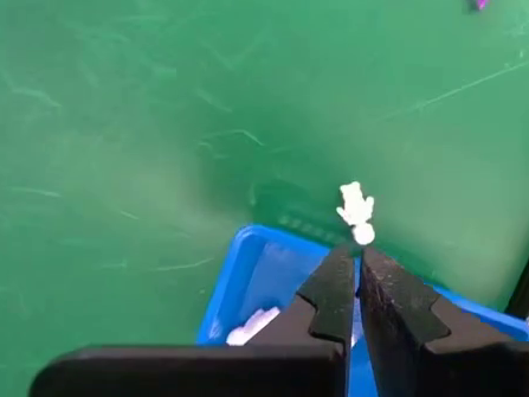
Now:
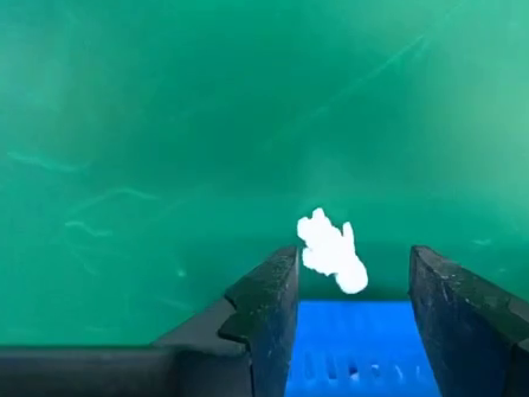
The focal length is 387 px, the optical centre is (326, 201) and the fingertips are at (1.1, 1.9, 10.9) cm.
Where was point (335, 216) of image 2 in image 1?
[365, 189]
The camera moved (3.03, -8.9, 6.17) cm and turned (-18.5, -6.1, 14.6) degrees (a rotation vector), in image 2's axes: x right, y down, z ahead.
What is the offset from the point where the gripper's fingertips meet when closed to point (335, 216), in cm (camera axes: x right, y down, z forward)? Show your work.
Match in image 1: (365, 189)
Lens distortion: small
Without the rotation = (365, 189) rotated by (18.5, 6.1, -14.6) degrees = (390, 42)
Shift in y = 42 - 216 = -174 px
Pixels from centre = 42 - 201 = -159 px
Depth = (focal length * move down - pixels from centre * move ahead) / shift = (387 * (-8.9) - (-159) * 6.17) / (-174) = (-3444.3 - (-981.03)) / (-174) = -2463.27 / (-174) = 14.2 cm
Right of the camera = (x - centre x) * depth / focal length = (335 - 326) * 14.2 / 387 = 0.3 cm
Down from the camera = (y - centre y) * depth / focal length = (216 - 201) * 14.2 / 387 = 0.6 cm
From the fingertips = (right, down, depth) - fingertips = (0.3, 0.6, 14.2) - (1.1, 1.9, 10.9) = (-0.8, -1.3, 3.3) cm
Between the fingers? no
